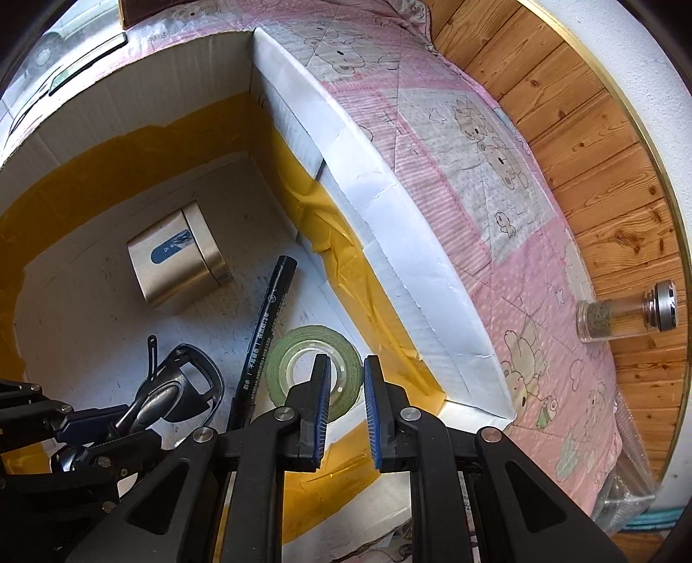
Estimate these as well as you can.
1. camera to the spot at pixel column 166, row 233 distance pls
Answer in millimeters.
123 mm.
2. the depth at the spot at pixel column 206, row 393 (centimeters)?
13.3 cm.
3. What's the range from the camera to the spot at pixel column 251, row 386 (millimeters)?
155 mm.
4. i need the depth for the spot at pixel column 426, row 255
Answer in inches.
3.3 in.
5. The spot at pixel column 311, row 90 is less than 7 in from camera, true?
Yes.
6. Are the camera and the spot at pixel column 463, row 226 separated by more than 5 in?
Yes.
